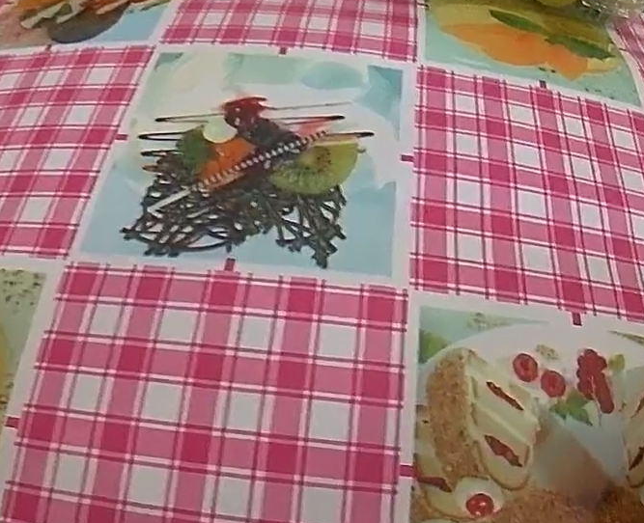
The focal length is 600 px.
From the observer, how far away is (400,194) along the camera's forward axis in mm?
222

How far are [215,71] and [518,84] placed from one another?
0.14 m

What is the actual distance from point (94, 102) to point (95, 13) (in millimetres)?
80

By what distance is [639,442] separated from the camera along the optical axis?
17.0cm

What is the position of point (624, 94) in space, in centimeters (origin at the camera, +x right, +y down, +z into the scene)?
(15.0, -9.2, 26.8)

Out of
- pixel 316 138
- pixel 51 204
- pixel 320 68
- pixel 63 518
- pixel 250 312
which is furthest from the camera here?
pixel 320 68

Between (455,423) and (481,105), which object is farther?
(481,105)

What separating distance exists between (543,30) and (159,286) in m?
0.24

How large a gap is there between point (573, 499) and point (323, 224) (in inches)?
4.96

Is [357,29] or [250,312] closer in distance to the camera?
[250,312]

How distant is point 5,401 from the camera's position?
17.1 cm

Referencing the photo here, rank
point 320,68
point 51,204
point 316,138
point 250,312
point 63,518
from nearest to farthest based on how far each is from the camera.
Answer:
point 63,518 < point 250,312 < point 51,204 < point 316,138 < point 320,68

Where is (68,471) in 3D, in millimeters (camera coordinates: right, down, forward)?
(-78, 60, 159)

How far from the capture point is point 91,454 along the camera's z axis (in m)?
0.16

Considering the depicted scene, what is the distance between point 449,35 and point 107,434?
0.24 m

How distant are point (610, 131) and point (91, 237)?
0.750 ft

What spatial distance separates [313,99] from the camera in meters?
0.25

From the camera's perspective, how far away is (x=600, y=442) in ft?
0.56

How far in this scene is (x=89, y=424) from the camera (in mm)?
168

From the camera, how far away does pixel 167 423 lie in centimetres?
17.0

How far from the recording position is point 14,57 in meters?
0.27

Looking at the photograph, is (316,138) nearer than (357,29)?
Yes

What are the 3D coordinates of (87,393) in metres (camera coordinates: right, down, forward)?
(-0.075, 0.039, 0.174)
